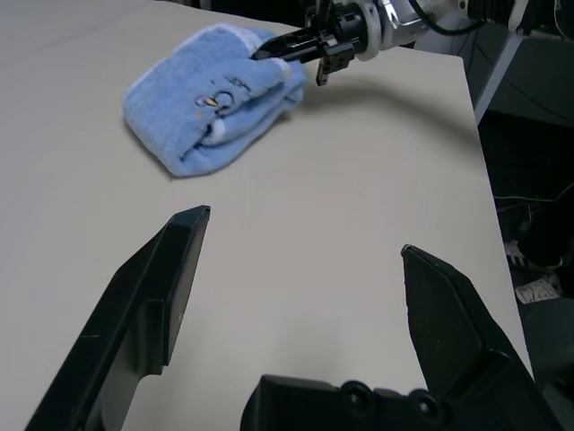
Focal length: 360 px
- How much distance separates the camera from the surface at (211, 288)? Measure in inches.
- About 9.7in.
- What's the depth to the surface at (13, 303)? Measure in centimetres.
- 22.2cm.
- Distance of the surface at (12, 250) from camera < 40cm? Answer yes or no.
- Yes
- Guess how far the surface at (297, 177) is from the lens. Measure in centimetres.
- Looks like 33.9cm.
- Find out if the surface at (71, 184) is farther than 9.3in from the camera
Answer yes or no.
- Yes
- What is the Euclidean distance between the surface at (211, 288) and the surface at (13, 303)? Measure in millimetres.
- That's roughly 123mm.
